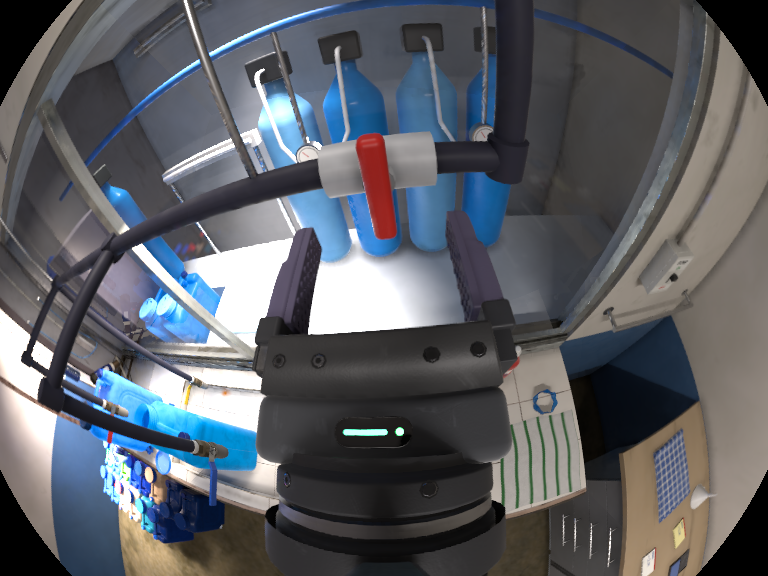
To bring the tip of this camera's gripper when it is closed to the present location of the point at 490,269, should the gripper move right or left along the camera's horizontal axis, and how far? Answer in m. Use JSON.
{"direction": "right", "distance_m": 0.043}

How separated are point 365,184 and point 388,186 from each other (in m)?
0.014

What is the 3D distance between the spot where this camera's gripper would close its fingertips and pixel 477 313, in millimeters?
65

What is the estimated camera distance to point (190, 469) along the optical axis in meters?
0.684

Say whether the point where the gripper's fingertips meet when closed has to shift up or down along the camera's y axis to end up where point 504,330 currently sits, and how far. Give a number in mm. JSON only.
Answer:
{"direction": "down", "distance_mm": 44}

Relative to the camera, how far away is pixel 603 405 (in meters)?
1.190

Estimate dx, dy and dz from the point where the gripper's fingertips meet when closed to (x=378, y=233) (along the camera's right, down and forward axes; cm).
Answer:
(-0.2, -0.7, 4.3)

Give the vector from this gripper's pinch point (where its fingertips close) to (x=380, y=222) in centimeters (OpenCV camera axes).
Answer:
(0.0, -1.3, 3.5)

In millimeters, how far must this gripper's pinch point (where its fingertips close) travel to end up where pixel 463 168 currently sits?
91

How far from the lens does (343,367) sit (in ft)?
0.220

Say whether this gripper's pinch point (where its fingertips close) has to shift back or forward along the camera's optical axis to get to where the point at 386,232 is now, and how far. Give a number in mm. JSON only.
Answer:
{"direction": "forward", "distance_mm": 42}

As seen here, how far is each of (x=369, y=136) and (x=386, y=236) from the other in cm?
7.0

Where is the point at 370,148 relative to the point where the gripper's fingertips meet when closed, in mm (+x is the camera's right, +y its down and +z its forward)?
(-5, -44, -7)

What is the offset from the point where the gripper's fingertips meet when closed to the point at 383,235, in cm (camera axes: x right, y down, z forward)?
(0.1, -0.6, 4.4)

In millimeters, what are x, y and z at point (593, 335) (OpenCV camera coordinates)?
(821, 186, 756)

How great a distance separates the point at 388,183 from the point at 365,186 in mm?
14

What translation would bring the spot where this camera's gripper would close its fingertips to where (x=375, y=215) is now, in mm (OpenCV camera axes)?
(-4, -16, 31)

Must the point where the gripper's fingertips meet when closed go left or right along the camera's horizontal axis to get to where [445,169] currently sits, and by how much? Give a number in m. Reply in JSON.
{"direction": "right", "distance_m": 0.046}

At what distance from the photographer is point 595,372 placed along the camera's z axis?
4.392 ft

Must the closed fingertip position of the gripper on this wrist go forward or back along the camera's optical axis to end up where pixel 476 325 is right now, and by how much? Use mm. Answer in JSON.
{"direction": "back", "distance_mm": 58}
